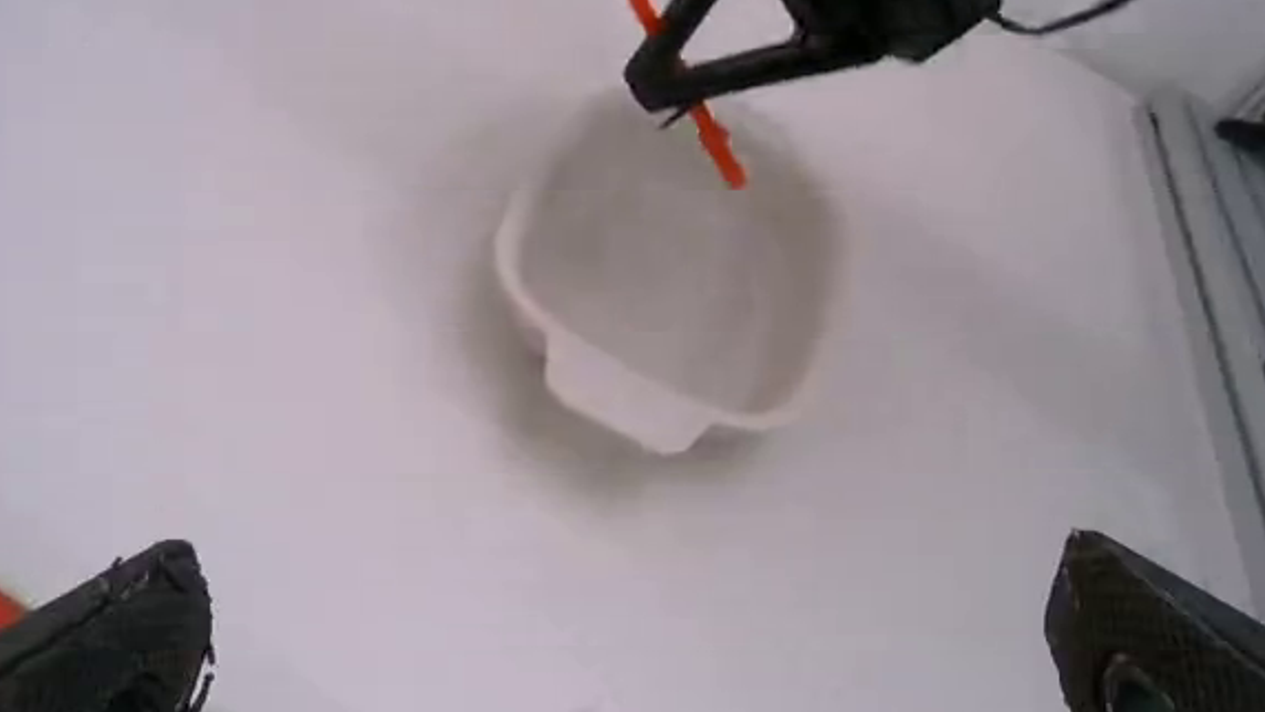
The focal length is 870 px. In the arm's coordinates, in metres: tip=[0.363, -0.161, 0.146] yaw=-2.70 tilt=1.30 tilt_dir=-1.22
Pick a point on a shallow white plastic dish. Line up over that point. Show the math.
Shallow white plastic dish: pixel (668, 292)
Going straight down, the gripper lands: below the picture
Gap right in the picture ≈ 0.076 m
Gap up in the picture ≈ 0.243 m
Picture right, in the arm's axes = (cos(yaw), sin(yaw)) = (cos(-2.70), sin(-2.70)) = (-0.904, -0.427)
Picture up, in the arm's axes = (-sin(yaw), cos(yaw)) = (0.427, -0.904)
Move = gap right × picture right + gap up × picture up = 0.076 × (-0.904, -0.427) + 0.243 × (0.427, -0.904) = (0.035, -0.252) m
New position = tip + move = (0.363, -0.161) + (0.035, -0.252) = (0.398, -0.413) m
Length of the move = √(0.035² + (-0.252)²) = 0.254 m
Lined up to begin with (within 0.02 m)? 0.254 ≥ 0.02, so no
